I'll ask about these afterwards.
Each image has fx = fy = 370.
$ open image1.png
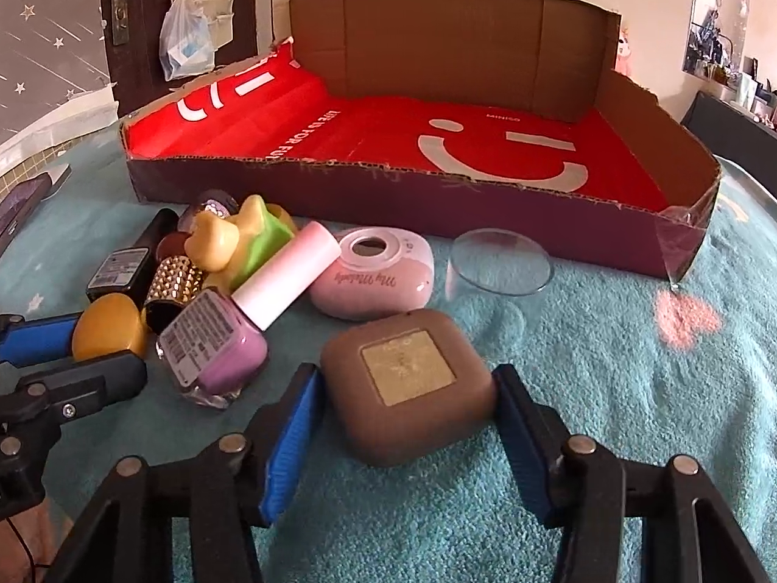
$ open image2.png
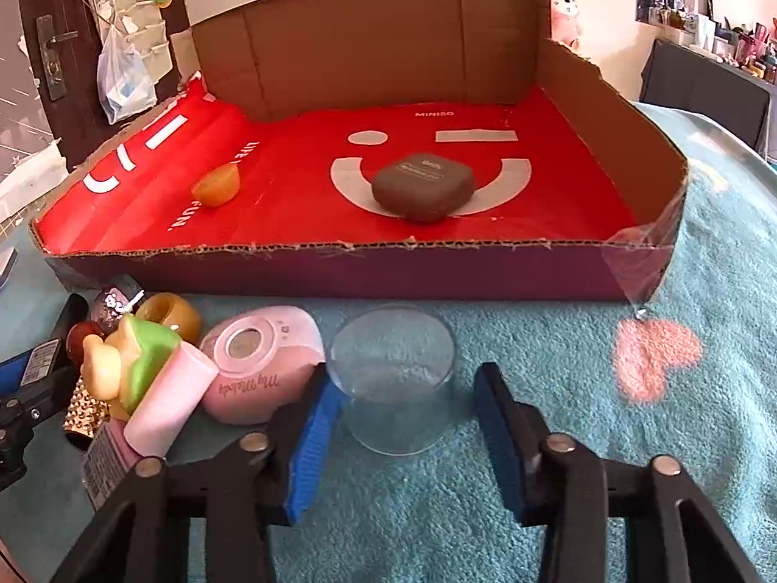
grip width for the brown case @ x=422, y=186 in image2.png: 5.8 cm
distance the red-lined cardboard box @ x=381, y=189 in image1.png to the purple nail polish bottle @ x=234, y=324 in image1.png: 9.1 cm
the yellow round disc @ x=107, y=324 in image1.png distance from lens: 11.0 cm
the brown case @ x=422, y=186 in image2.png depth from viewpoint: 18.9 cm
